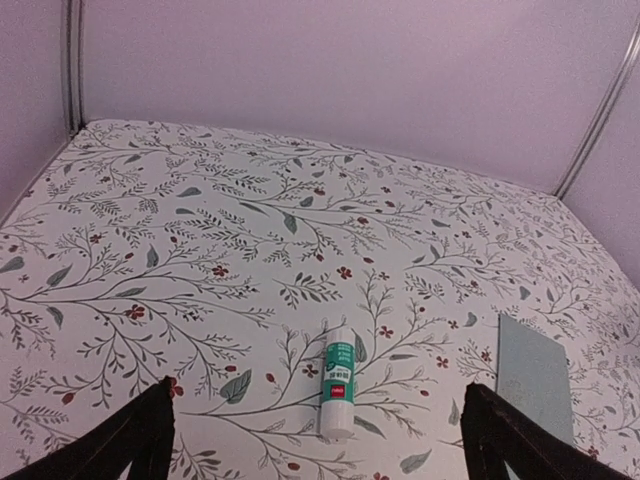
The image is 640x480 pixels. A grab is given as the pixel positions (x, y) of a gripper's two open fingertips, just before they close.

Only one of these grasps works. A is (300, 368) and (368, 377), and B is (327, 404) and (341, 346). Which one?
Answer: A

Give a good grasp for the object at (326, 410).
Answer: [[307, 380], [361, 389]]

